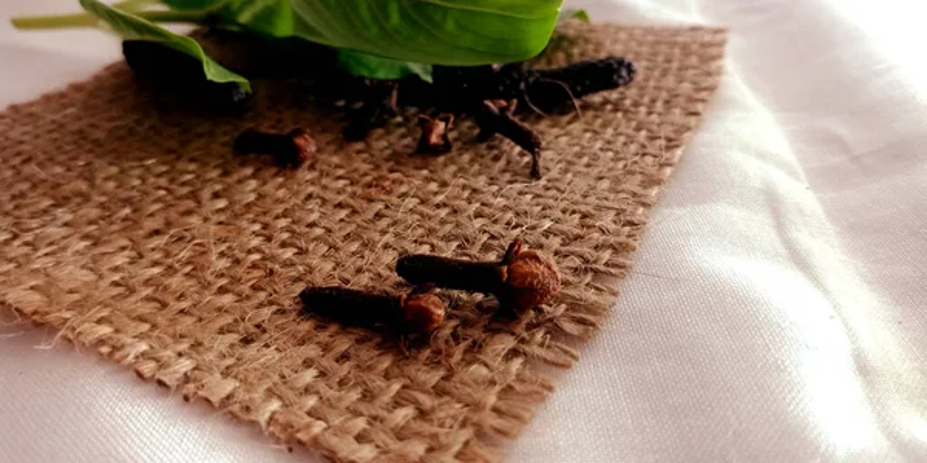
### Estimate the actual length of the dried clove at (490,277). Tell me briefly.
It comes to about 1.6 centimeters.

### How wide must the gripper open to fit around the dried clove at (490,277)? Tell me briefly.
Best guess: 0.6 centimeters.

